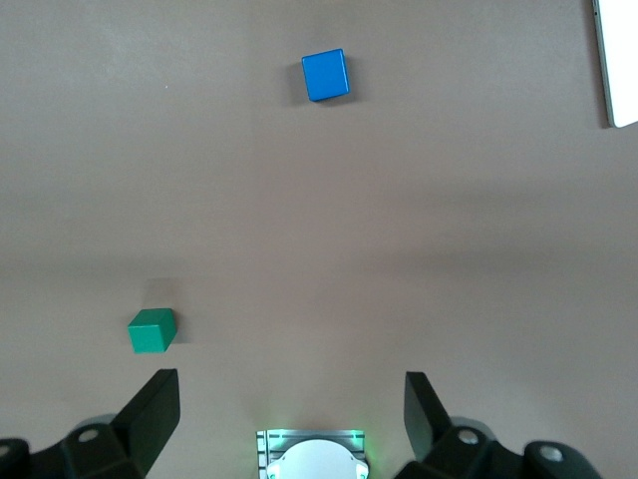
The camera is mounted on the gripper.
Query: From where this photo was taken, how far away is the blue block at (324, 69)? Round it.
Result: 45 cm
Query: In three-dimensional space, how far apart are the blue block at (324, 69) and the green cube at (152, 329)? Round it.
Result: 43 cm
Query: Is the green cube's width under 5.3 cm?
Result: no
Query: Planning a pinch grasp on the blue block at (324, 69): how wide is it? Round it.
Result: 5 cm
